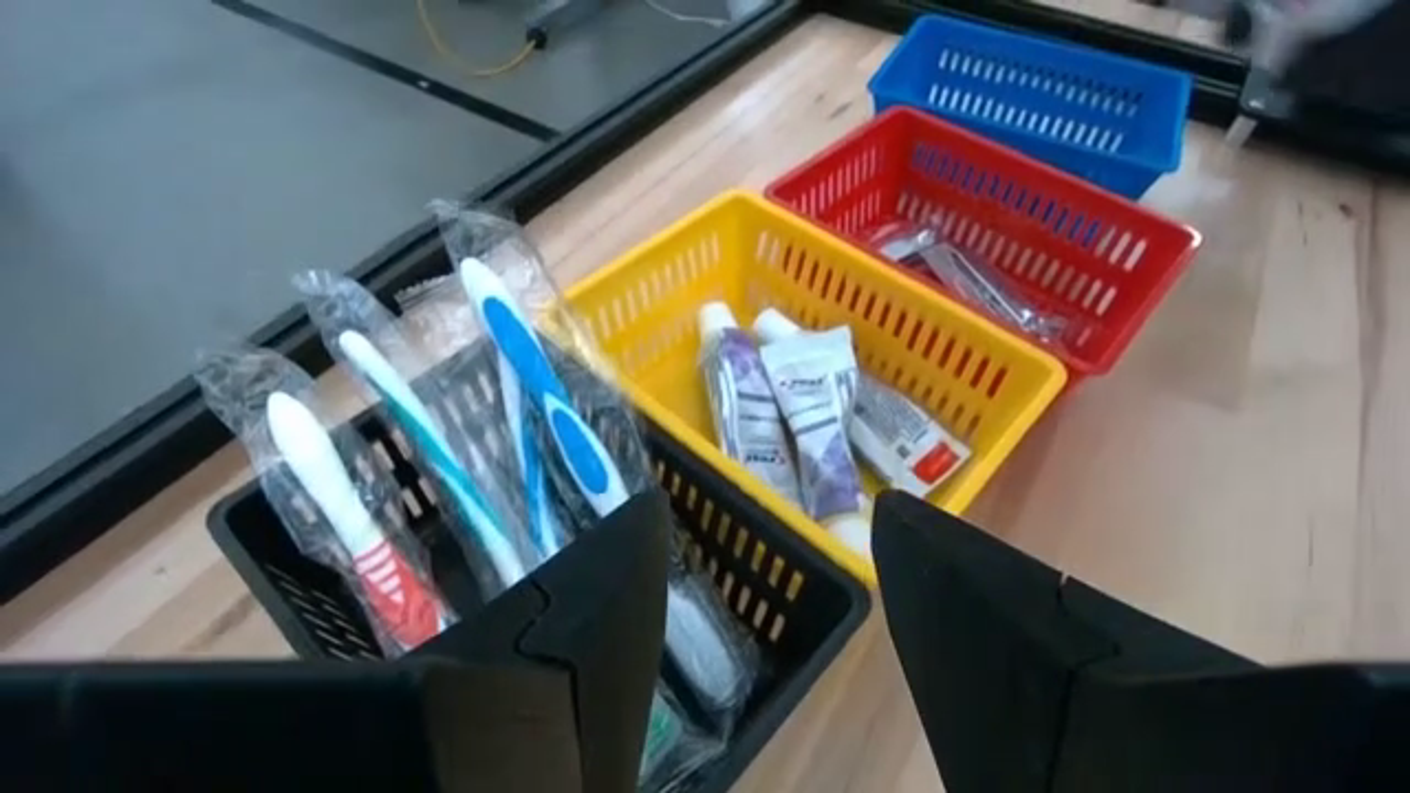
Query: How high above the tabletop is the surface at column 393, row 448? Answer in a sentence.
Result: Its height is 52 millimeters.
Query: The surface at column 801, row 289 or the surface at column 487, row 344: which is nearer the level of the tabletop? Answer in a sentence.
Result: It's the surface at column 801, row 289.
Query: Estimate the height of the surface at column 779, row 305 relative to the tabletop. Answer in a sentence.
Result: Its height is 17 millimeters.
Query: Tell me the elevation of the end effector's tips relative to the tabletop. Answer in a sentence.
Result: The drop is 134 millimeters.
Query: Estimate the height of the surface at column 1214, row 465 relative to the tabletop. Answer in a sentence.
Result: Its height is 0 millimeters.
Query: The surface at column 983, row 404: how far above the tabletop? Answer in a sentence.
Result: It's 30 millimeters up.
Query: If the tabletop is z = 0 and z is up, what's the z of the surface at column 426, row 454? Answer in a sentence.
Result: It's 56 millimeters up.
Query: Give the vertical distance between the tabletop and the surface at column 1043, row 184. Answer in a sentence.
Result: It's 50 millimeters up.
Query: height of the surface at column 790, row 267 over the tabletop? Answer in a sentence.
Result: It's 37 millimeters up.
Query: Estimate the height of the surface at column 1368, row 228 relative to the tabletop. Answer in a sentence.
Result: It's 0 millimeters up.
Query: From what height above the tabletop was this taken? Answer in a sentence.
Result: It's 230 millimeters up.
